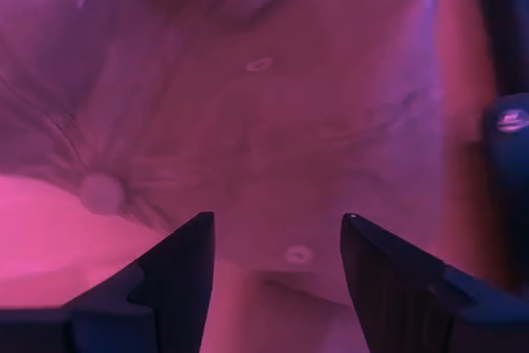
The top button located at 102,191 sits 6.8 cm from the gripper's fingertips.
